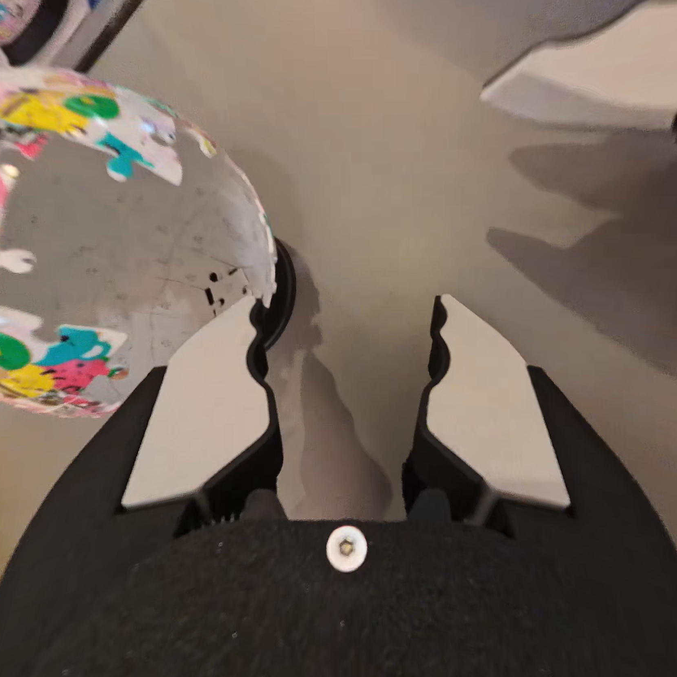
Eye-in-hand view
Seen from the camera, the spot at pixel (665, 471) lies at a depth of 128 mm.
Between the spot at pixel (598, 35) and the spot at pixel (393, 489), the one that lies farther from the camera is the spot at pixel (393, 489).
From where the picture was taken, the spot at pixel (465, 98) is about 171 mm away.
The picture puts the spot at pixel (384, 427) at a depth of 168 mm.
